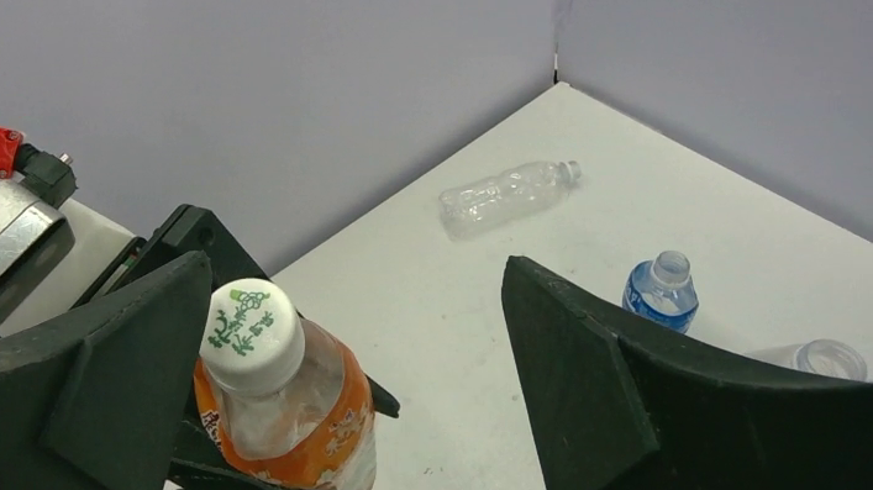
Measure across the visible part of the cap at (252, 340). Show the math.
Physical size ≈ 3.3 cm
Edge pixels: (252, 279), (252, 395)
Size in pixels = 395 − 279 = 116 px
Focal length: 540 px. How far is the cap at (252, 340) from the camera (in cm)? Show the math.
Distance = focal length × physical size / size in pixels = 540 × 3.3 / 116 = 15.4 cm
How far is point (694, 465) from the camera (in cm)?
6.4
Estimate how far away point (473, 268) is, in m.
0.755
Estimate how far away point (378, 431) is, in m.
0.637
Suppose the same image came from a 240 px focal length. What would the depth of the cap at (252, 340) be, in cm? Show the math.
Distance = focal length × physical size / size in pixels = 240 × 3.3 / 116 = 6.8 cm
